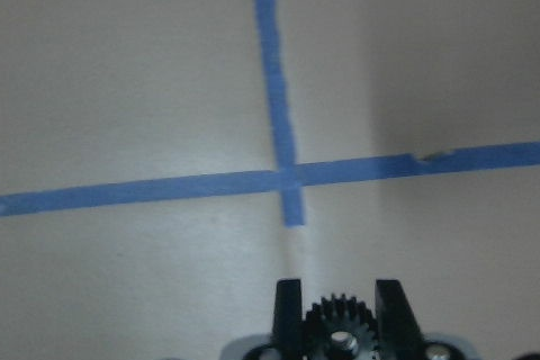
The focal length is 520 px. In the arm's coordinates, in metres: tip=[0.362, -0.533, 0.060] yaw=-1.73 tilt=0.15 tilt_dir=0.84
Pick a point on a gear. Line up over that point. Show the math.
Gear: pixel (340, 326)
Going straight down, the gripper lands at: (337, 313)
Offset right in the picture ≈ 0.002 m
Offset up in the picture ≈ 0.002 m
Picture right, in the arm's axes = (cos(yaw), sin(yaw)) = (cos(-1.73), sin(-1.73)) = (-0.159, -0.987)
Picture up, in the arm's axes = (-sin(yaw), cos(yaw)) = (0.987, -0.159)
Move = offset right × picture right + offset up × picture up = 0.002 × (-0.159, -0.987) + 0.002 × (0.987, -0.159) = (0.002, -0.002) m
New position = tip + move = (0.362, -0.533) + (0.002, -0.002) = (0.364, -0.535) m
Distance to move = √(0.002² + (-0.002)²) = 0.003 m
Lined up before the move (within 0.02 m)? 0.003 < 0.02, so yes
